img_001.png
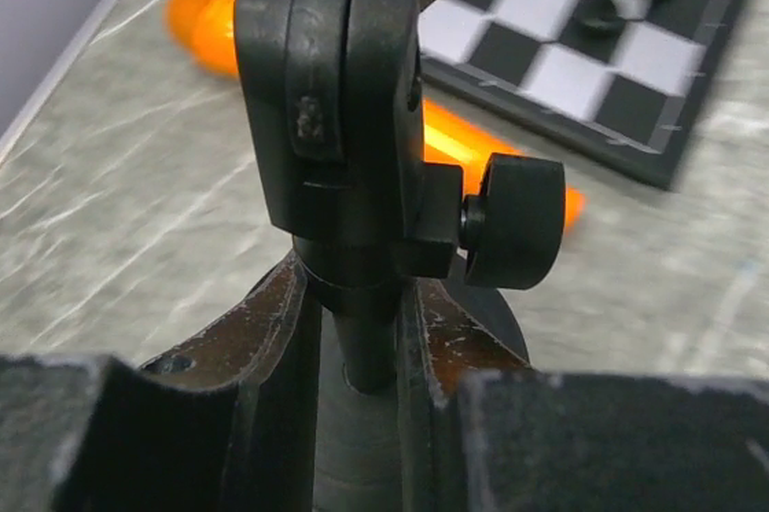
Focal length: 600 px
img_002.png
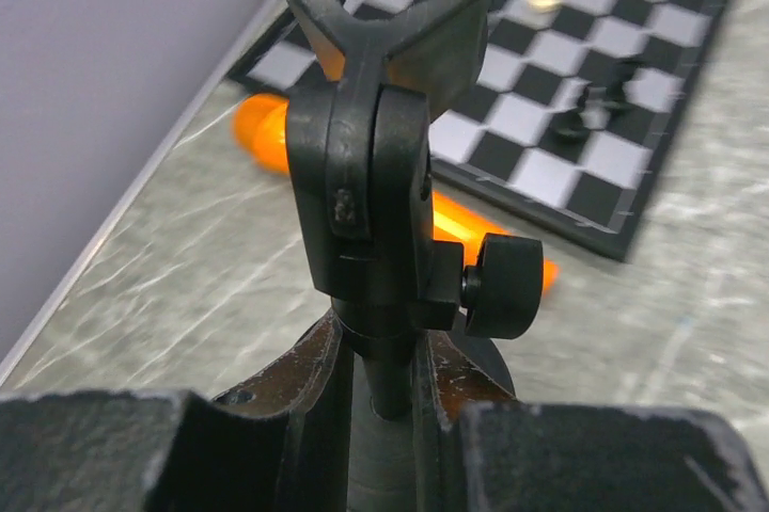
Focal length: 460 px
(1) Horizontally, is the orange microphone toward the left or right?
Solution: Left.
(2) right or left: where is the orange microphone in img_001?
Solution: Left.
